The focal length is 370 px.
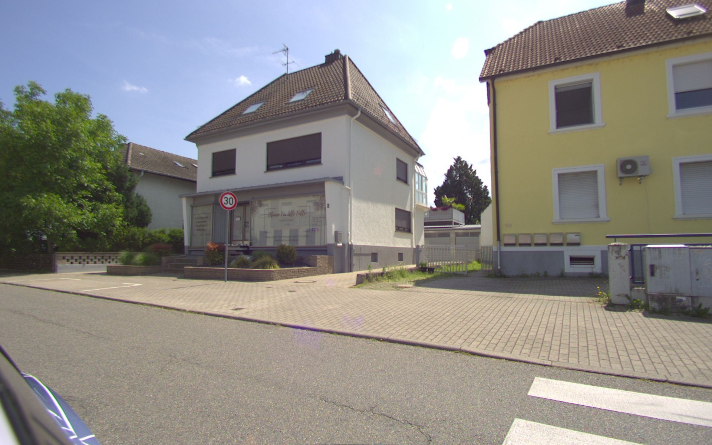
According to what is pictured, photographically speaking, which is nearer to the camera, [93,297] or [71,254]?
[93,297]

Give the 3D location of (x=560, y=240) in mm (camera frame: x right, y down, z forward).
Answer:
(6950, 623, 12252)

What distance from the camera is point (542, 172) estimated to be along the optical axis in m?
12.8

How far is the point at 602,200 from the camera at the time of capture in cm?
1189

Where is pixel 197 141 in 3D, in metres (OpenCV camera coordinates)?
(-8.86, -4.48, 21.46)

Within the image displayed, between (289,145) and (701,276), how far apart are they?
15.9 meters

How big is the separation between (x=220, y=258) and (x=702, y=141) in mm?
16063

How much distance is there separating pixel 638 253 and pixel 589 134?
6.60 m

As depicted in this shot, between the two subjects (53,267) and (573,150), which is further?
(53,267)

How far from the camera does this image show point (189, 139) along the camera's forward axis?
2137 cm

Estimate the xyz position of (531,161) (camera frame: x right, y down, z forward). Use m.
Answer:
(6.35, -2.03, 12.94)

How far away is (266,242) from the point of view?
17796 millimetres

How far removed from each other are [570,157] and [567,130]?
90cm

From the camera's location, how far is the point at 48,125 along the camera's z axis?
18.2 meters

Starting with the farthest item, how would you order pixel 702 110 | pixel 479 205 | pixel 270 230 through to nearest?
pixel 479 205 > pixel 270 230 > pixel 702 110

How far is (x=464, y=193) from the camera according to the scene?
77.8 metres

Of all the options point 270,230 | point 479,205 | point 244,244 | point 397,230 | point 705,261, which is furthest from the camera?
point 479,205

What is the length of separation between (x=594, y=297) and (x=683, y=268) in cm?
178

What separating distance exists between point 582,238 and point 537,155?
121 inches

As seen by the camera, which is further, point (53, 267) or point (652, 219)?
point (53, 267)

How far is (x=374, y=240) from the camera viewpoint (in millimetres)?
18860

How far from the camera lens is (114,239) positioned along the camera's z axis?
21191 millimetres

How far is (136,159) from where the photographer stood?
26.4 m
